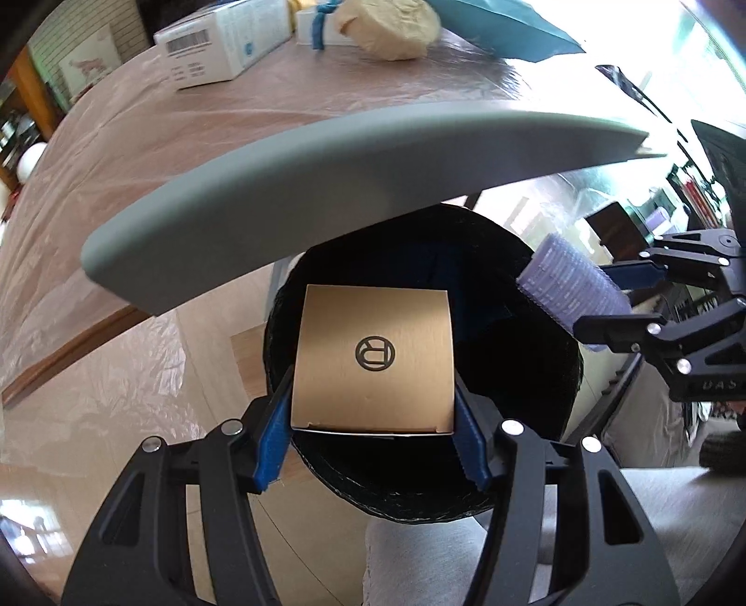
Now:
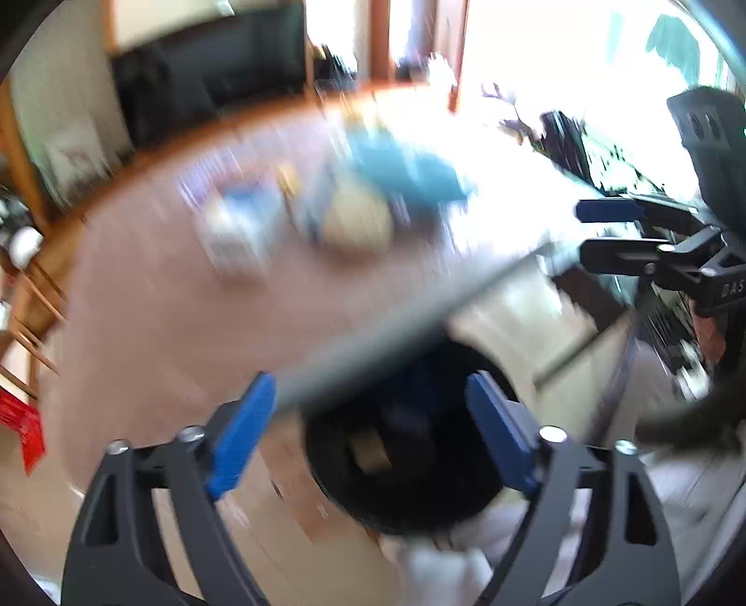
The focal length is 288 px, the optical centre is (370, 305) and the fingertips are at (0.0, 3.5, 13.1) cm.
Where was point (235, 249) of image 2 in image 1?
[197, 40]
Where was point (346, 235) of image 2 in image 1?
[367, 16]
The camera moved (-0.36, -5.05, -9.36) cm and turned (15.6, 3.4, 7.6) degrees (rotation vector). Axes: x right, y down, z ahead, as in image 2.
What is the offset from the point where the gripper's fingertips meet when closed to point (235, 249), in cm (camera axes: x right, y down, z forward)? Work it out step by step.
Same point in image 1: (197, 40)
Lens distortion: too large to triangulate
Estimated depth ≈ 21.2 cm
Right of the camera ≈ -11.0 cm
Down from the camera ≈ -4.5 cm
From the fingertips = (right, down, depth) − fingertips = (-11.0, -4.5, 21.2) − (0.0, 3.5, 13.1) = (-11.0, -8.0, 8.1) cm
Would closing now pinch that exact spot? no
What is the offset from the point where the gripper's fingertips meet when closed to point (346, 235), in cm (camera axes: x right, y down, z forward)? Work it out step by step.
Same point in image 1: (367, 16)
Lens distortion: too large to triangulate
Estimated depth ≈ 21.5 cm
Right of the camera ≈ -1.9 cm
Down from the camera ≈ -5.4 cm
From the fingertips = (right, down, depth) − fingertips = (-1.9, -5.4, 21.5) − (0.0, 3.5, 13.1) = (-1.9, -8.9, 8.4) cm
Would closing now pinch that exact spot? no
